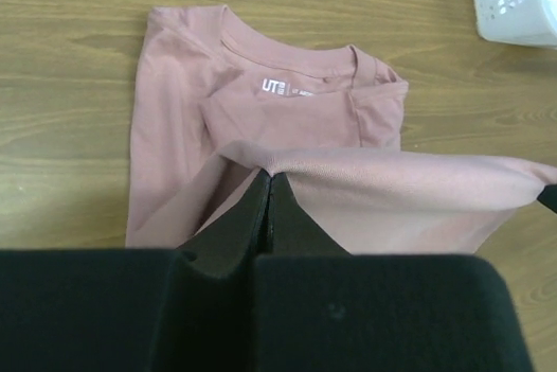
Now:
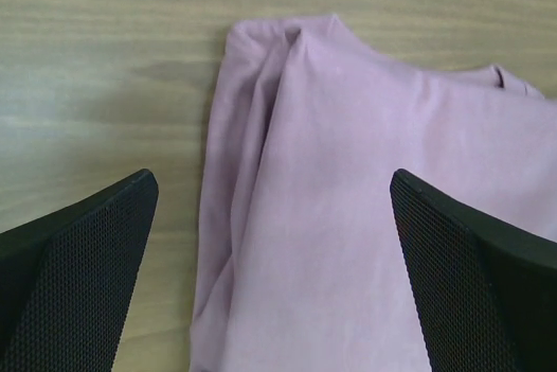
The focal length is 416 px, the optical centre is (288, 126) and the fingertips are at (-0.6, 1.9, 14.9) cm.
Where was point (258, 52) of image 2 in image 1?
[170, 29]
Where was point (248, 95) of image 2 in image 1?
[164, 60]
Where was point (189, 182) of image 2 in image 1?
[120, 122]
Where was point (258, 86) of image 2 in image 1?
[171, 50]
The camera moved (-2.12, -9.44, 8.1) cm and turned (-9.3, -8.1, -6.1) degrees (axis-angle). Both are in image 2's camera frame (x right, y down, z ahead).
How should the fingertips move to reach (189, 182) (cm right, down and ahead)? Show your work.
Match in image 1: (120, 122)
Lens distortion: small
Corrected for the turn = (120, 122) rotated by (9.3, 8.1, 6.1) degrees = (188, 41)
Parallax in y = 41 - 182 = -141 px
Pixels from centre = 41 - 126 = -85 px
Depth = (focal length * move down - pixels from centre * move ahead) / parallax = (416 * (-9.44) - (-85) * 8.1) / (-141) = (-3927.04 - (-688.5)) / (-141) = -3238.54 / (-141) = 23.0 cm
Right of the camera = (x - centre x) * depth / focal length = (189 - 288) * 23.0 / 416 = -5.5 cm
Down from the camera = (y - centre y) * depth / focal length = (182 - 126) * 23.0 / 416 = 3.1 cm
From the fingertips = (right, down, depth) - fingertips = (-5.5, 3.1, 23.0) - (-0.6, 1.9, 14.9) = (-4.9, 1.2, 8.1) cm
Between the fingers? no
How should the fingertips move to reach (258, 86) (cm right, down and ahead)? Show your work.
Match in image 1: (171, 50)
Lens distortion: small
Corrected for the turn = (171, 50) rotated by (9.3, 8.1, 6.1) degrees = (241, -29)
Parallax in y = -29 - 86 = -115 px
Pixels from centre = -29 - 126 = -155 px
Depth = (focal length * move down - pixels from centre * move ahead) / parallax = (416 * (-9.44) - (-155) * 8.1) / (-115) = (-3927.04 - (-1255.5)) / (-115) = -2671.54 / (-115) = 23.2 cm
Right of the camera = (x - centre x) * depth / focal length = (258 - 288) * 23.2 / 416 = -1.7 cm
Down from the camera = (y - centre y) * depth / focal length = (86 - 126) * 23.2 / 416 = -2.2 cm
From the fingertips = (right, down, depth) - fingertips = (-1.7, -2.2, 23.2) - (-0.6, 1.9, 14.9) = (-1.1, -4.1, 8.3) cm
Between the fingers? no
